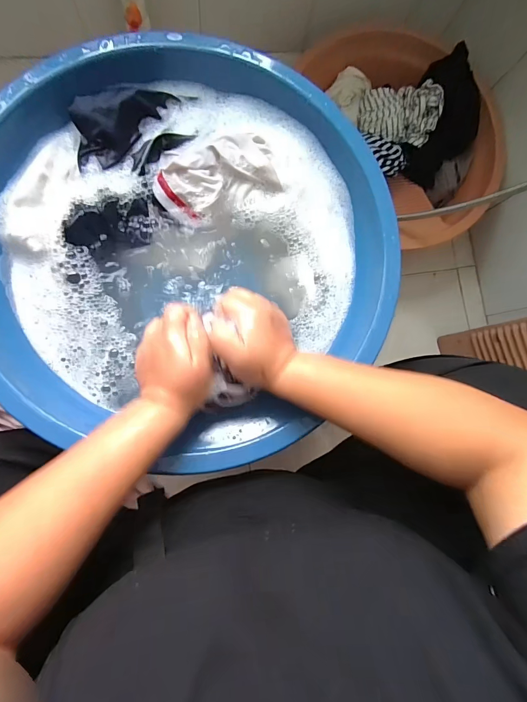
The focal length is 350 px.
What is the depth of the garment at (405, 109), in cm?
75.8
